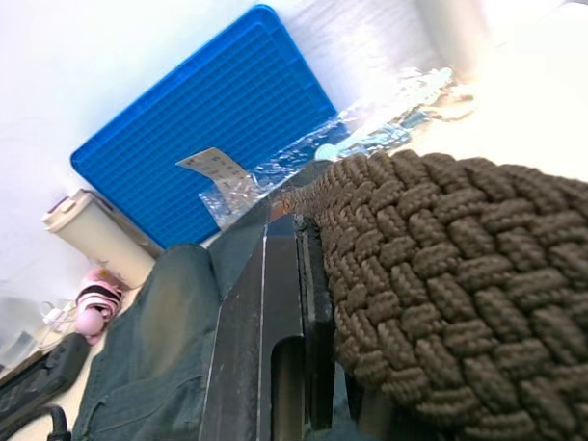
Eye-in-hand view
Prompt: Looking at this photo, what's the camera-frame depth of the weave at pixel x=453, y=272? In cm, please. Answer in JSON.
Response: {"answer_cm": 5.6}

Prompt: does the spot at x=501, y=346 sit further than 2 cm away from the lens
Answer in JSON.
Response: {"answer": true}

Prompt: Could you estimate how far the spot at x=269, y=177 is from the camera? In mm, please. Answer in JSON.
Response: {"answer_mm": 554}

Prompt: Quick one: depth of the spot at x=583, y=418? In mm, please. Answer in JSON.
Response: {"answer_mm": 48}

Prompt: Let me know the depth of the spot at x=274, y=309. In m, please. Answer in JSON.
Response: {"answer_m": 0.060}

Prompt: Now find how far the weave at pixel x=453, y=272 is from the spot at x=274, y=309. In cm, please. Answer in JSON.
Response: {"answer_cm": 2.8}

